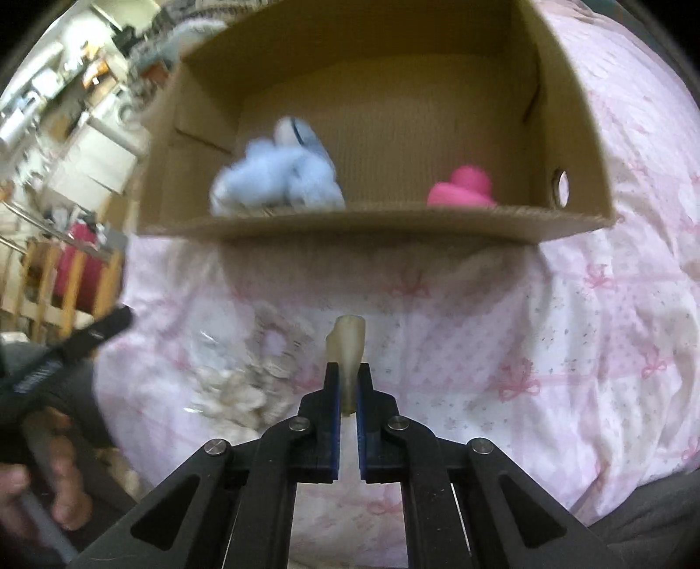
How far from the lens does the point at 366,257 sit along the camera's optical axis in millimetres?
178

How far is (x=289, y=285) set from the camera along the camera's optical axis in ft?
0.633

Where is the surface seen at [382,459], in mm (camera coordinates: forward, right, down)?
(66, 10, 43)

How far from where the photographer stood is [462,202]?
0.129 m

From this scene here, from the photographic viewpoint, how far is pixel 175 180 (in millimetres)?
179

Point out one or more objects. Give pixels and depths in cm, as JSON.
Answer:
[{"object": "pink soft toy", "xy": [464, 186], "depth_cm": 13.8}, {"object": "light blue plush toy", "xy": [280, 180], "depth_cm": 14.5}]

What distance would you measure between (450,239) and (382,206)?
0.295 ft

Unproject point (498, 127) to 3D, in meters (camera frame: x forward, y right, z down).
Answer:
(0.146, 0.112, -0.132)

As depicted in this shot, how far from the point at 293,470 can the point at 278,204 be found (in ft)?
0.467

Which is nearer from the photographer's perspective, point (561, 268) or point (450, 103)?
point (561, 268)

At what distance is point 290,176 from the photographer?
0.481 ft

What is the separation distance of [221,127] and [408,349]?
270 mm

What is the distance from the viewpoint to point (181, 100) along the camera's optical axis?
155 mm

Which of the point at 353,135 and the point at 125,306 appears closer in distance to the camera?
the point at 125,306

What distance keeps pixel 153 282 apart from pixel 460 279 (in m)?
0.316

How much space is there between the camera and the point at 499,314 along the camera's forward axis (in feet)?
0.445

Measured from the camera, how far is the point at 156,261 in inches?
10.11
